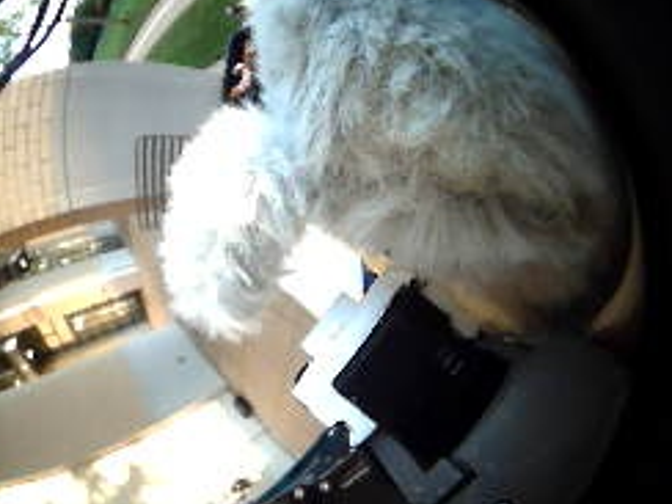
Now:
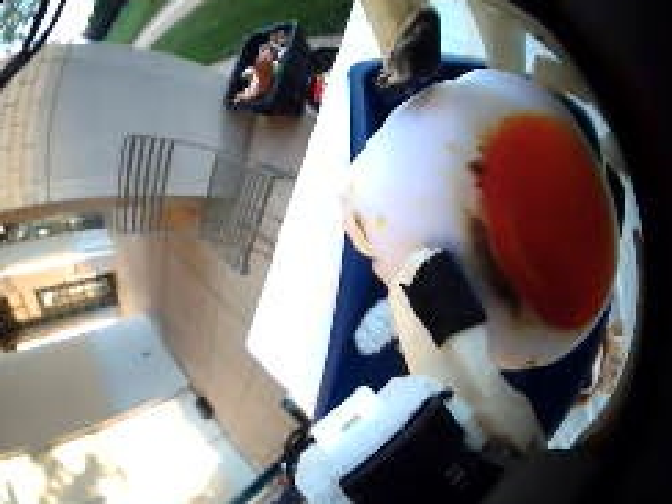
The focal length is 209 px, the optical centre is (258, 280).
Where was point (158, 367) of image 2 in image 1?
[194, 372]
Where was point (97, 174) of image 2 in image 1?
[116, 178]
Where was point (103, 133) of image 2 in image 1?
[115, 140]
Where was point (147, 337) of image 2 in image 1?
[180, 344]
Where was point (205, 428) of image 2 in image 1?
[246, 425]
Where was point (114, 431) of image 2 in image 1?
[155, 438]
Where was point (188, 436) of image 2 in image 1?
[230, 434]
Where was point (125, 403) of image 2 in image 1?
[164, 410]
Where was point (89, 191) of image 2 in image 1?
[110, 195]
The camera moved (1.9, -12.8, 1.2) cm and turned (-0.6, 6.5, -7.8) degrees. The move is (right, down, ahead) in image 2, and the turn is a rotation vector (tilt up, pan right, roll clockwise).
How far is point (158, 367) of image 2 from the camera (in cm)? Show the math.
In image 1: (194, 372)
Lens distortion: too large to triangulate
Estimated depth: about 320.2 cm
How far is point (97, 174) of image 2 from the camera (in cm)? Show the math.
In image 1: (116, 178)
Lens distortion: too large to triangulate
Estimated depth: about 78.3 cm
